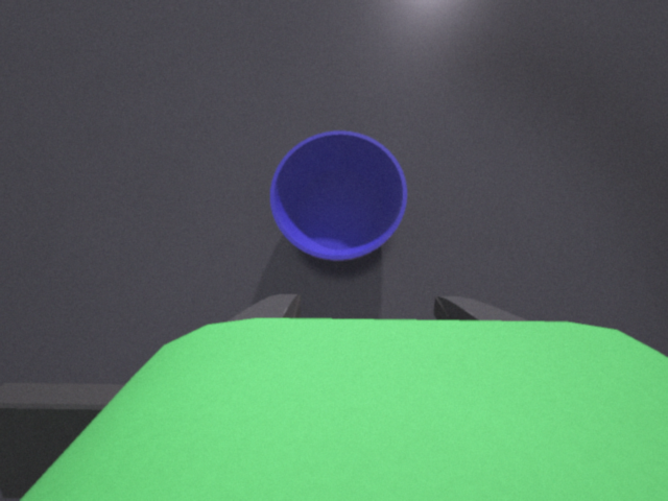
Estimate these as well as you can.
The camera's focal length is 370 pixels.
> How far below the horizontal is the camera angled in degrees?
76
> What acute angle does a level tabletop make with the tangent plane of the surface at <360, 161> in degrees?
64
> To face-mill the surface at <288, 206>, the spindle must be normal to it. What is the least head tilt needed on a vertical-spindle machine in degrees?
64
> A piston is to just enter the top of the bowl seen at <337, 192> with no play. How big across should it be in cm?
8.5
